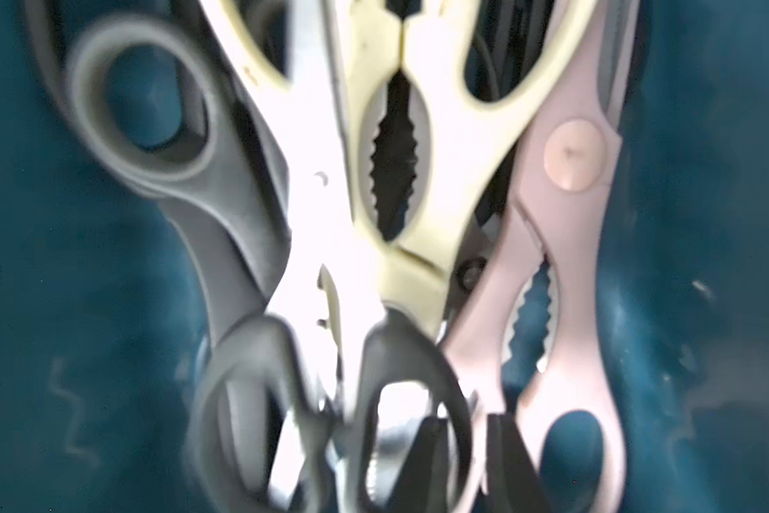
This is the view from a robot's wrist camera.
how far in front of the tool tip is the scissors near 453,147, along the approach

About 3.0 cm, forward only.

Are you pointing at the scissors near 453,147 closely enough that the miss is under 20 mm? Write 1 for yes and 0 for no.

0

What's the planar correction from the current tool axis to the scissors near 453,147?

It's 0.3 cm to the left and 5.3 cm up.

